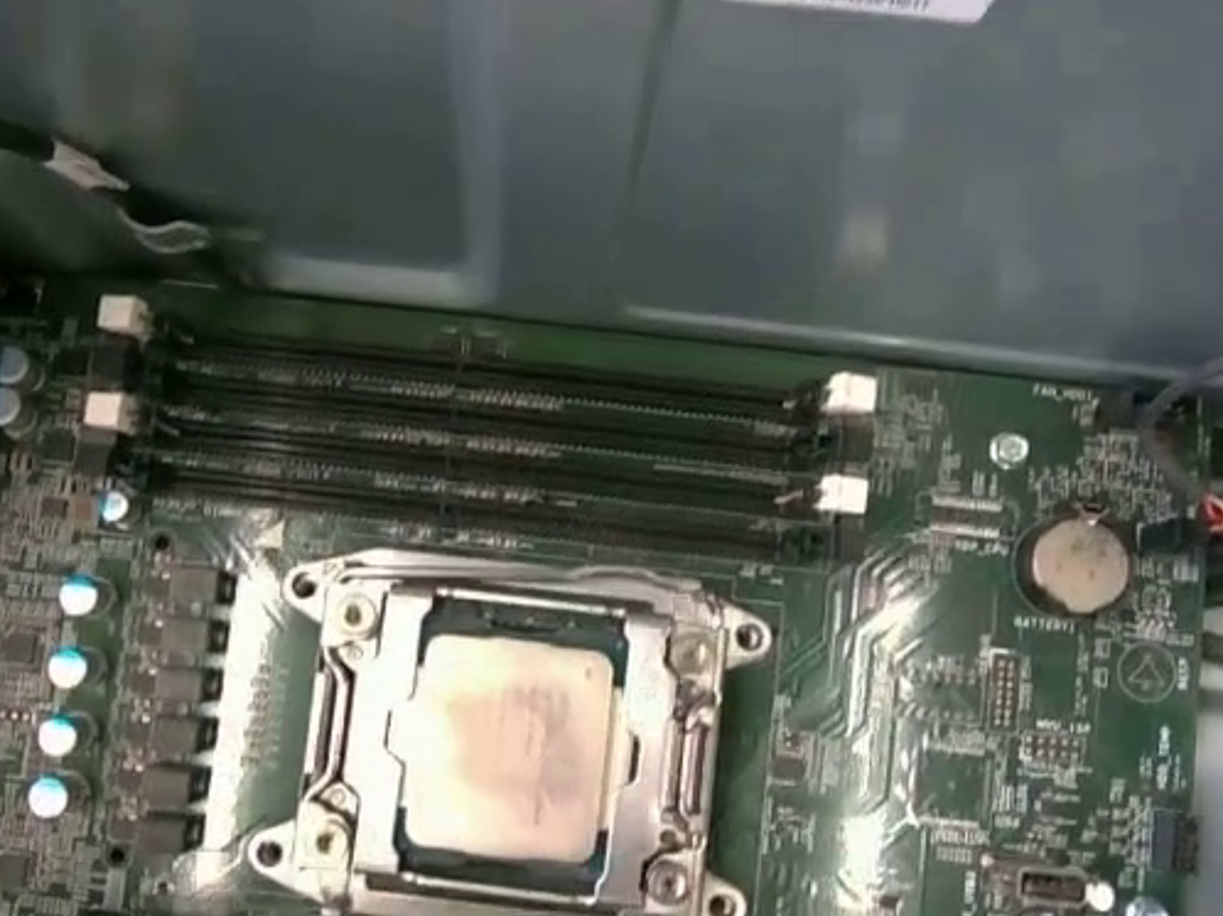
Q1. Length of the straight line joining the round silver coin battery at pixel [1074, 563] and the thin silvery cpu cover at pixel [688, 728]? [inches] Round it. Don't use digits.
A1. Three inches.

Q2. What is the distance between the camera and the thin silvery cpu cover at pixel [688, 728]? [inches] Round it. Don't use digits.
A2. Eight inches.

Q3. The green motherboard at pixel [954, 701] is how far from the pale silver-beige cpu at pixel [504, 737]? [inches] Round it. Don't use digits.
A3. Four inches.

